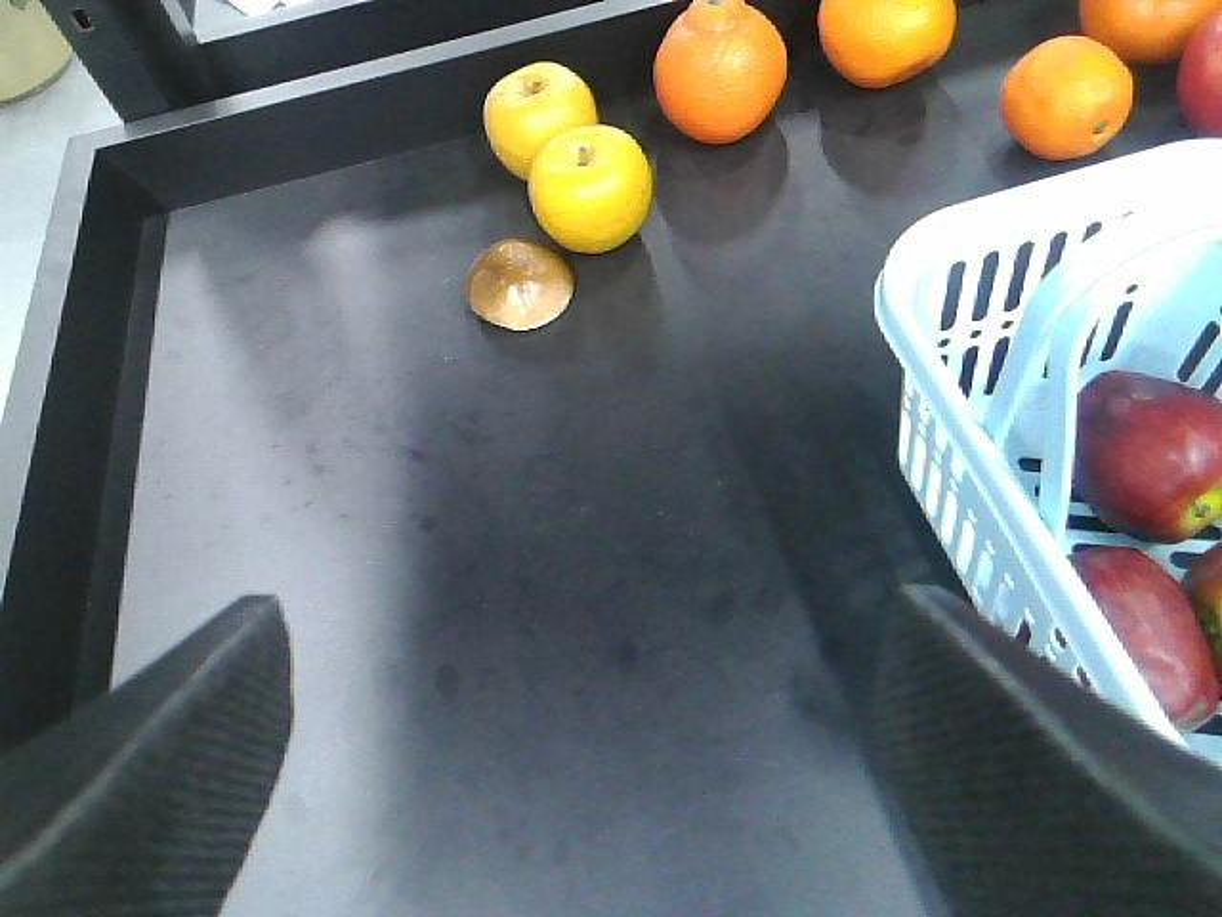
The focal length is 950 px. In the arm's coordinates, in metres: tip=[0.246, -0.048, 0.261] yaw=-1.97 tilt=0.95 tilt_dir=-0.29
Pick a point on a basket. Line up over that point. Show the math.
Basket: at (1075, 266)
Going straight down, the gripper lands at: (690, 915)
Offset right in the image ≈ 0.133 m
Offset up in the image ≈ 0.154 m
Image right, in the arm's axes = (cos(yaw), sin(yaw)) = (cos(-1.97), sin(-1.97)) = (-0.389, -0.921)
Image up, in the arm's axes = (-sin(yaw), cos(yaw)) = (0.921, -0.389)
Move = offset right × image right + offset up × image up = 0.133 × (-0.389, -0.921) + 0.154 × (0.921, -0.389) = (0.090, -0.182) m
Goal = tip + move = (0.246, -0.048) + (0.090, -0.182) = (0.336, -0.230) m
Distance to move = √(0.090² + (-0.182)²) = 0.203 m
Lined up already (within 0.02 m)? 0.203 ≥ 0.02, so no
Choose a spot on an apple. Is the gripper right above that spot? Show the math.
Apple: at (1148, 463)
Going straight down, the gripper lands at: (690, 915)
Offset right in the image ≈ 0.217 m
Offset up in the image ≈ 0.174 m
Image right, in the arm's axes = (cos(yaw), sin(yaw)) = (cos(-1.97), sin(-1.97)) = (-0.389, -0.921)
Image up, in the arm's axes = (-sin(yaw), cos(yaw)) = (0.921, -0.389)
Move = offset right × image right + offset up × image up = 0.217 × (-0.389, -0.921) + 0.174 × (0.921, -0.389) = (0.076, -0.268) m
Goal = tip + move = (0.246, -0.048) + (0.076, -0.268) = (0.322, -0.316) m
Distance to move = √(0.076² + (-0.268)²) = 0.279 m
Lined up (within 0.02 m)? 0.279 ≥ 0.02, so no
